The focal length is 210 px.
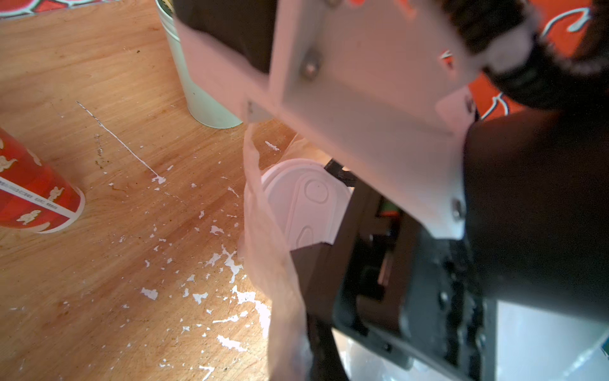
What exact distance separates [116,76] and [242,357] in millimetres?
444

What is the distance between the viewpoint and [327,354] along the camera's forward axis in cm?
6.3

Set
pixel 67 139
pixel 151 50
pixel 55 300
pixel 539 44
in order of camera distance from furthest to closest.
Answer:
pixel 151 50
pixel 67 139
pixel 55 300
pixel 539 44

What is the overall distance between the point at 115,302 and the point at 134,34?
1.410 feet

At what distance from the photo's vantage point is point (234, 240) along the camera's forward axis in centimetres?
30.4

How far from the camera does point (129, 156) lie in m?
0.31

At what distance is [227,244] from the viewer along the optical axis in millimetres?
300

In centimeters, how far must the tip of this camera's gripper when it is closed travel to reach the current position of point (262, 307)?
22.1

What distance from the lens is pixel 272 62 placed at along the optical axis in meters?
0.05

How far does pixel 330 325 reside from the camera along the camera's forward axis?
73mm

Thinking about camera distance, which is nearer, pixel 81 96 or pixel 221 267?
pixel 221 267

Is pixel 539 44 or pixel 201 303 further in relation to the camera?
pixel 201 303

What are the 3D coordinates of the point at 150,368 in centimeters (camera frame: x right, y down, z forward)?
(-17.1, 18.7, 23.1)

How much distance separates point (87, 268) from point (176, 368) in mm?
152

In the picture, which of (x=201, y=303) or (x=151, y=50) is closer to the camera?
(x=201, y=303)

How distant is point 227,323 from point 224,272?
5.7 cm

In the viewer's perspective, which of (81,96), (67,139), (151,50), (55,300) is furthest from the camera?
(151,50)

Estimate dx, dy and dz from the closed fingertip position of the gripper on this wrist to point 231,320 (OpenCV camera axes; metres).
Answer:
(-0.096, 0.109, 0.172)

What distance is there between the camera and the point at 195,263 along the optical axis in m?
0.28

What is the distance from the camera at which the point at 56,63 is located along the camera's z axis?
0.33m

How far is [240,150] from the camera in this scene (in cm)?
36.3

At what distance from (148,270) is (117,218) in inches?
3.08

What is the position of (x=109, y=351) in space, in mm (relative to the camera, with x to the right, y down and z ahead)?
(-212, 168, 228)

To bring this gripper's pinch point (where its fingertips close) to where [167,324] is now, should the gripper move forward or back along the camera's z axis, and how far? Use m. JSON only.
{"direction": "forward", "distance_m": 0.154}

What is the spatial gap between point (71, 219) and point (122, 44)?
0.30 meters

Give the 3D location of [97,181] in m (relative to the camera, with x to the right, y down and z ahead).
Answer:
(-0.283, -0.003, 0.287)

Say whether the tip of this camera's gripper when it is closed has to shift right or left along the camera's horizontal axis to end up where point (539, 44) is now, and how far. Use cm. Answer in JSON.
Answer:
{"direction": "right", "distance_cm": 4.6}
